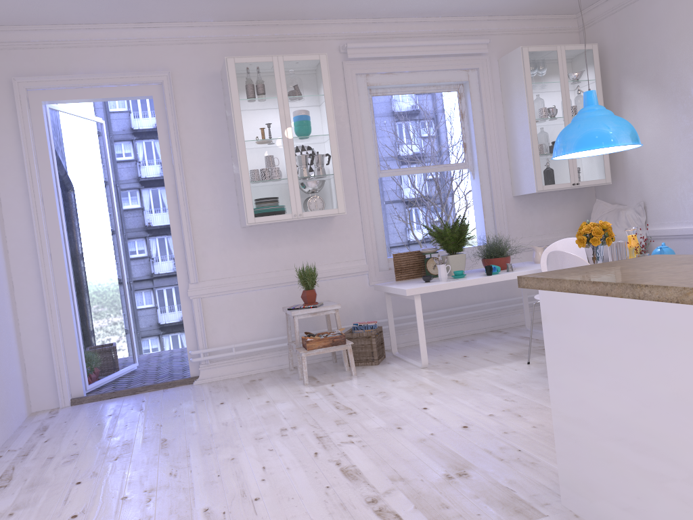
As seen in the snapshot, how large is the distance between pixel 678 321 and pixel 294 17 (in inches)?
170

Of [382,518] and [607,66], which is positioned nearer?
[382,518]

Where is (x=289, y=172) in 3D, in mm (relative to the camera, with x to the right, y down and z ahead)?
(-456, -693, 4781)

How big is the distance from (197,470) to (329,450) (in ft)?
2.17

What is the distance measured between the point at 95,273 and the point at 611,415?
4.60 meters

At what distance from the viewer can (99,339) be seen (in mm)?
5260

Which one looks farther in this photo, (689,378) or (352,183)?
(352,183)

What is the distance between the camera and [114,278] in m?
5.61

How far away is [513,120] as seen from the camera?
221 inches

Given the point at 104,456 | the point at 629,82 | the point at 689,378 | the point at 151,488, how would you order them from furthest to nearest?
the point at 629,82 > the point at 104,456 > the point at 151,488 > the point at 689,378

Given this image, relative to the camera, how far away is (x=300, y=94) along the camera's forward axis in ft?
15.7

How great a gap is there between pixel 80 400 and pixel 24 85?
2.47m

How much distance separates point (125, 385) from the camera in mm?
5216

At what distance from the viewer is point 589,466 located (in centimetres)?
201

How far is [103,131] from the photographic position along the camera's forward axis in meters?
5.68

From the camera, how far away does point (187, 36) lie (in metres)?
4.92

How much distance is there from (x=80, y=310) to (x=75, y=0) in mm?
2410

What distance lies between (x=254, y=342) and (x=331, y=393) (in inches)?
45.1

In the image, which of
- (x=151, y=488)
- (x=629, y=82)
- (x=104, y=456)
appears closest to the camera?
(x=151, y=488)

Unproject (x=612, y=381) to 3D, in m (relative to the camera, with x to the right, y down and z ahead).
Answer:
(0.82, 0.38, 1.85)

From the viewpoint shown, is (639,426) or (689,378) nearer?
(689,378)

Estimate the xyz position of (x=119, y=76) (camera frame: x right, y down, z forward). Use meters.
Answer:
(-1.80, -1.46, 4.76)

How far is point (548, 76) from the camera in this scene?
17.8 ft
